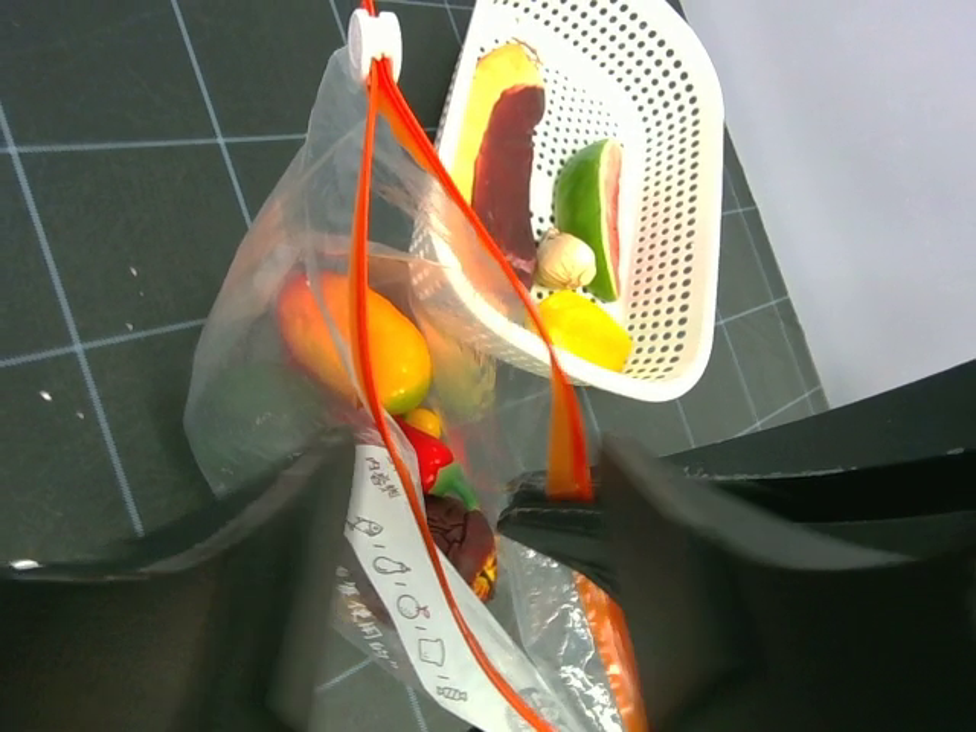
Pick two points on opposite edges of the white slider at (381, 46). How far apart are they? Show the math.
True span ≈ 1.2 cm
Endpoints: (348, 46), (401, 46)
Span in pixels = 401 - 348 = 53 px
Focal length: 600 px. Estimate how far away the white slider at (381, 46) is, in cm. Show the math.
Depth = focal length × true span / span in pixels = 600 × 1.2 / 53 = 13.6 cm
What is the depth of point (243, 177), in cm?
36.6
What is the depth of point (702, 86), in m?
0.529
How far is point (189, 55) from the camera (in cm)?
36.4
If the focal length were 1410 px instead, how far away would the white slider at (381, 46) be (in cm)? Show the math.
Depth = focal length × true span / span in pixels = 1410 × 1.2 / 53 = 31.9 cm
